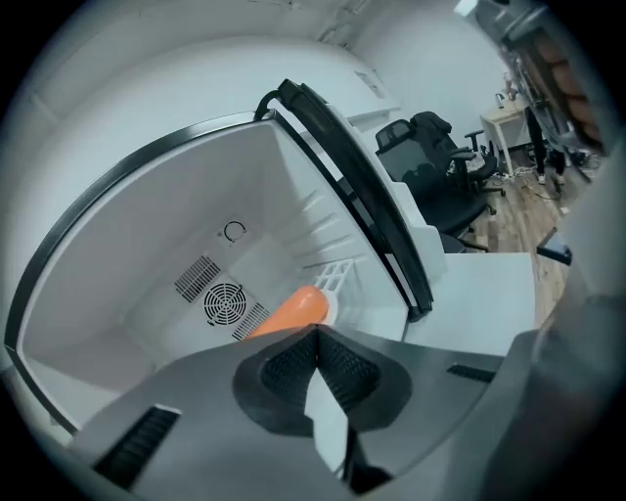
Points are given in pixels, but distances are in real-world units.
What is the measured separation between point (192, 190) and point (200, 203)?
0.132ft

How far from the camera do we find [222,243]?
0.909 feet

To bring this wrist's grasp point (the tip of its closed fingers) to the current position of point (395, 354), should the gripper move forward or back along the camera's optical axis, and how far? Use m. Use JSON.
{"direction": "back", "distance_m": 0.053}

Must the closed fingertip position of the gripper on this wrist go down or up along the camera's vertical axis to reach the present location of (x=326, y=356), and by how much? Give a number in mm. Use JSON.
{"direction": "down", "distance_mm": 23}

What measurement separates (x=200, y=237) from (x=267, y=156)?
204mm

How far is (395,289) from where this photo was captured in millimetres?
255

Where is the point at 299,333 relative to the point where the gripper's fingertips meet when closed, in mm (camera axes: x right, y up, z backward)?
(-18, -2, 18)

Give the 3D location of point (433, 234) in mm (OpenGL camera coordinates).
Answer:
(206, 29, -214)

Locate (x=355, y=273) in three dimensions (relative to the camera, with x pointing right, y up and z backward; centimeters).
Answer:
(7.7, -4.3, -27.2)

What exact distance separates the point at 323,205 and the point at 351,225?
49 mm

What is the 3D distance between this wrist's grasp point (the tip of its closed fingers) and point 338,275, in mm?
134

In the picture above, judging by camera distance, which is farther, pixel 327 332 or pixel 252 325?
pixel 252 325

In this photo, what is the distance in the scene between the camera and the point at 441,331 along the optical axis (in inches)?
8.83

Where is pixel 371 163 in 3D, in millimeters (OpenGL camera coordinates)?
(73, 113, -169)

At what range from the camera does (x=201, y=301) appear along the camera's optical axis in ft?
0.762

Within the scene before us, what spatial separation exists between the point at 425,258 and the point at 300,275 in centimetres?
26.9

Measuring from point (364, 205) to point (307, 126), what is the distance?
5.00 inches

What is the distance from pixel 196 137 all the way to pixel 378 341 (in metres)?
0.214

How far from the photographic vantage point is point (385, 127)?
0.919 metres

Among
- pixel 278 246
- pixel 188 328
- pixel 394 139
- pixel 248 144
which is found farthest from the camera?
pixel 394 139

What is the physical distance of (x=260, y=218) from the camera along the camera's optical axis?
30.2cm

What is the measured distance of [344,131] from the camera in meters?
0.149

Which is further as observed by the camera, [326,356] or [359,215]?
[359,215]

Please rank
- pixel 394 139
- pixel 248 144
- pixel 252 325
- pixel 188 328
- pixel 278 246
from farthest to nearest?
pixel 394 139
pixel 278 246
pixel 252 325
pixel 188 328
pixel 248 144

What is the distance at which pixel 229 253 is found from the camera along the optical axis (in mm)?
283

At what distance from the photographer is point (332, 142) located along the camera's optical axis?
155 millimetres
